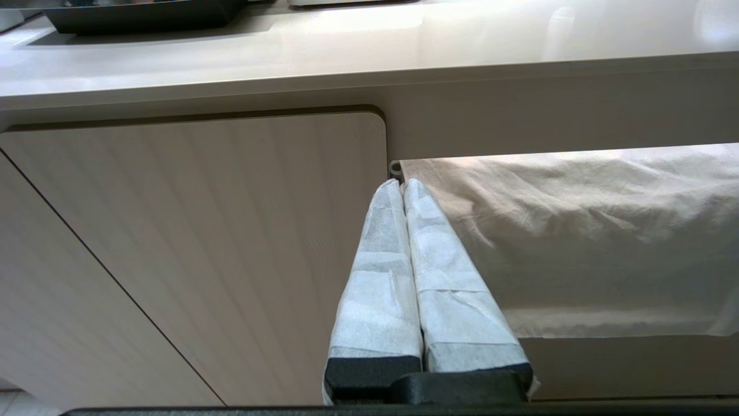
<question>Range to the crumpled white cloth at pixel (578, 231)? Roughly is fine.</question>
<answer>0.67 m.</answer>
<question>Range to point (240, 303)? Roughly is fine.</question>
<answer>0.59 m.</answer>
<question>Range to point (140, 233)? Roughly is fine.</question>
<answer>0.49 m.</answer>
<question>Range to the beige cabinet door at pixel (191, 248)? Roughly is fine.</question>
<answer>0.50 m.</answer>
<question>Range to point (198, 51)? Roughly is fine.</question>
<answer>0.42 m.</answer>
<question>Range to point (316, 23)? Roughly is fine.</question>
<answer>0.46 m.</answer>
